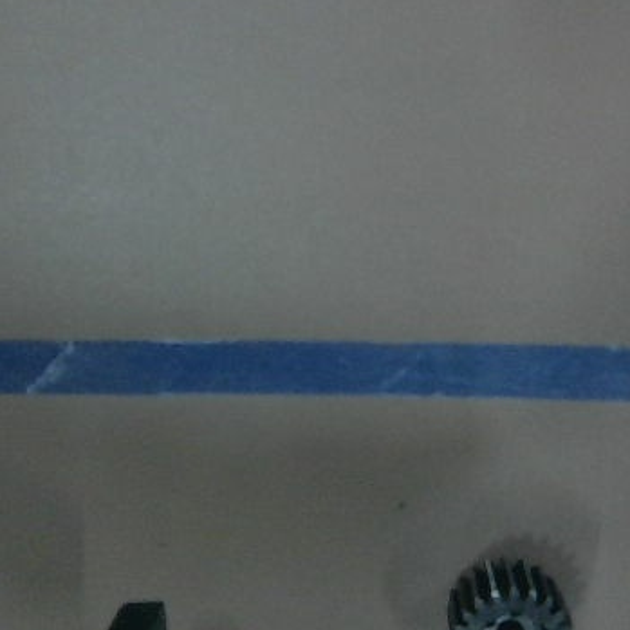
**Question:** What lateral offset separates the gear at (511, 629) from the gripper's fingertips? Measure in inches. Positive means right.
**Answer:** 0.7

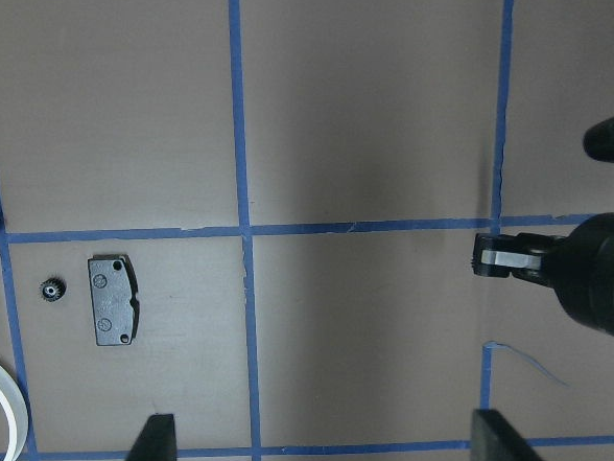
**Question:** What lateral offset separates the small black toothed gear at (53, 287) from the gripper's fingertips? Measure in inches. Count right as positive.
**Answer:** -9.3

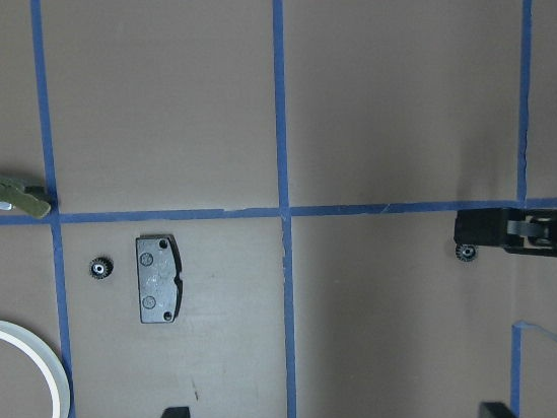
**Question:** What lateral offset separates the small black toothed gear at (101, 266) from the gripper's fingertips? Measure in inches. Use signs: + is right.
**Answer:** -8.3

